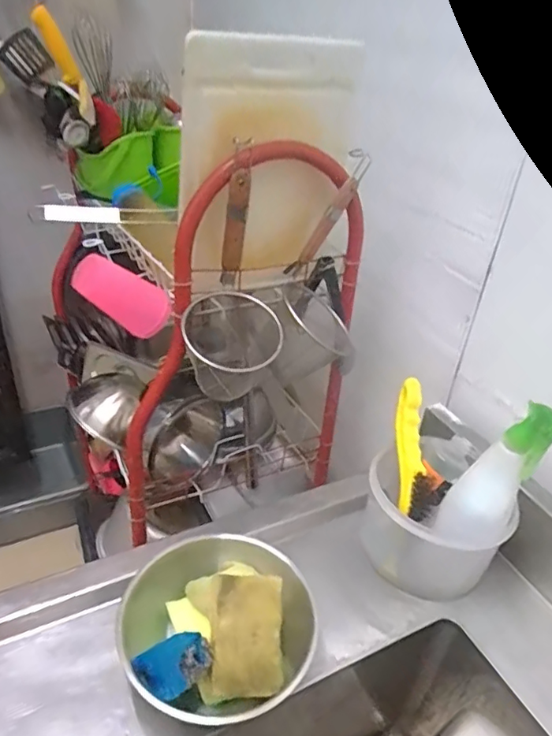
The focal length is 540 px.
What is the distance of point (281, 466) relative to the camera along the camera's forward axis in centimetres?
107.6

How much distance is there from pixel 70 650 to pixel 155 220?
63.2cm

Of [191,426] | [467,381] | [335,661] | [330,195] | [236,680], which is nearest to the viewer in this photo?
[236,680]

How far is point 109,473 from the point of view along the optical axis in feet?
4.504

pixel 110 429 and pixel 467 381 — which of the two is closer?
pixel 467 381

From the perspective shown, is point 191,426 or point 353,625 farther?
point 191,426

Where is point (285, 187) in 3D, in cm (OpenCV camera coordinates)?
(1.2, -23.7, 71.2)

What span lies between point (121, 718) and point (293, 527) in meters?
0.303

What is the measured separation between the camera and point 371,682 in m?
0.654

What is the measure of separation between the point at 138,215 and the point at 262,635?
2.101ft

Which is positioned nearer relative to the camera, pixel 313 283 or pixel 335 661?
pixel 335 661

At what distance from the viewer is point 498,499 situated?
2.027ft

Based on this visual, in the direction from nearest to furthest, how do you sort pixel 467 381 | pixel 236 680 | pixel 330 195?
pixel 236 680 → pixel 330 195 → pixel 467 381

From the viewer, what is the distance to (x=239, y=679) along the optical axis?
0.523 meters

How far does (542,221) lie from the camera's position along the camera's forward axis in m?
0.723

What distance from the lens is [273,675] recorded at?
0.534 m

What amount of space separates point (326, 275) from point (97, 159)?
1.843 feet

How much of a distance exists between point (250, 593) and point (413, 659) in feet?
0.803

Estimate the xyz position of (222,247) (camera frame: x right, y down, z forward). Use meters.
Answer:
(-0.072, -0.163, 0.735)

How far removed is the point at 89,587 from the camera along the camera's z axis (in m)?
0.634

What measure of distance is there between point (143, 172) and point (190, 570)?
82.3 cm

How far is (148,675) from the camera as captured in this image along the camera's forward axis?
1.660 ft

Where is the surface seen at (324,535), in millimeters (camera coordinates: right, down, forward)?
(66, 229, 744)
